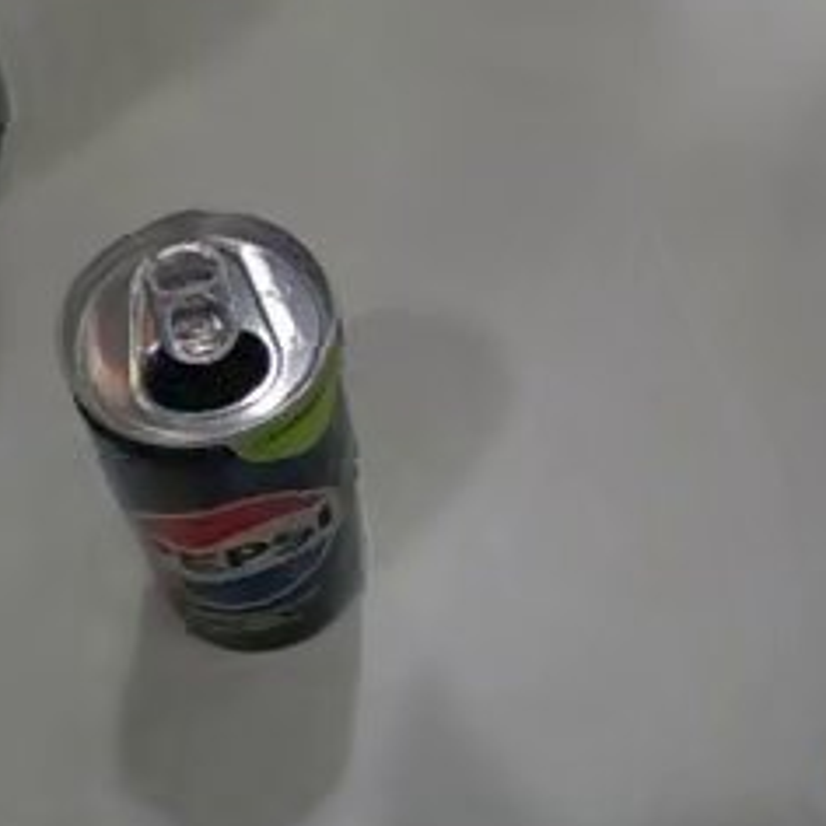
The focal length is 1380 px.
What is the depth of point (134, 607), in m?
0.336
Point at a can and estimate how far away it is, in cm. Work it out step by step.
Location: (211, 390)
Edge pixels: (106, 471), (345, 391)
Size in pixels = sqrt((345 - 106)^2 + (471 - 391)^2) = 252 px
True size ≈ 4.8 cm
Distance = focal length * true size / size in pixels = 1380 * 4.8 / 252 = 26.3 cm
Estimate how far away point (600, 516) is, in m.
0.341
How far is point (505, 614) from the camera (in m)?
0.328
